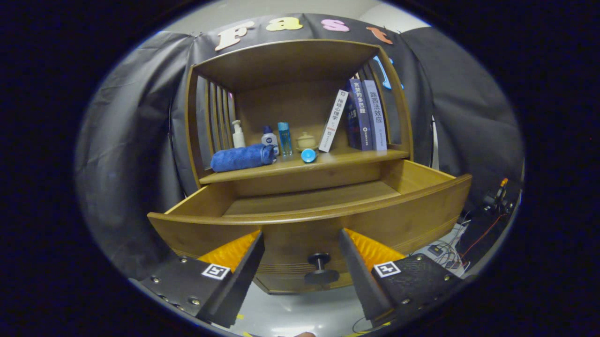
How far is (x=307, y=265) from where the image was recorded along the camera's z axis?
154 millimetres

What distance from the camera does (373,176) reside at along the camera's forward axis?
0.465 metres

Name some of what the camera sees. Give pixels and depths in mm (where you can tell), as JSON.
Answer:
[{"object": "small lidded pot", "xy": [306, 140], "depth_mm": 541}, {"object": "drawer", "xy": [309, 220], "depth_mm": 139}, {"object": "dark knob", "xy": [320, 267]}, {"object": "countertop", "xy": [300, 164], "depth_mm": 337}, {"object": "pump bottle", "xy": [238, 134], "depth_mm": 530}, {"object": "cabinet", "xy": [300, 116], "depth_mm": 620}]

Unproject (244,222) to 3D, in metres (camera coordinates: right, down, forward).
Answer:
(-0.060, 0.056, 0.141)

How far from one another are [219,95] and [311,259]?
0.635 metres

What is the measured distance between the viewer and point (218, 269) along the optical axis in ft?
0.208

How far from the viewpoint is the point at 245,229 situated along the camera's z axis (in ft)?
0.464

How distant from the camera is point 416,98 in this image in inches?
26.19

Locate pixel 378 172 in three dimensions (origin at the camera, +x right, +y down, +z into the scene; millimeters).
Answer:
(245, -7, 460)

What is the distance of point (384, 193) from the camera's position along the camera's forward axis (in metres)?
0.377

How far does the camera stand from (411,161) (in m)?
0.315

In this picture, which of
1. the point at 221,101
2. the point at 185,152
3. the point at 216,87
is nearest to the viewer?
the point at 216,87

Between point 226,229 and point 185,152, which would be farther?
point 185,152

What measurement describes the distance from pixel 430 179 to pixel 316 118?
527mm

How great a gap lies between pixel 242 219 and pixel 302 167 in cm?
19.5

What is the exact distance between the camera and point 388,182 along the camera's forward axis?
1.351 ft

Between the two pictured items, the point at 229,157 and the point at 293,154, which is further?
the point at 293,154

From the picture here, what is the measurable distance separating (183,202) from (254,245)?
0.218 metres
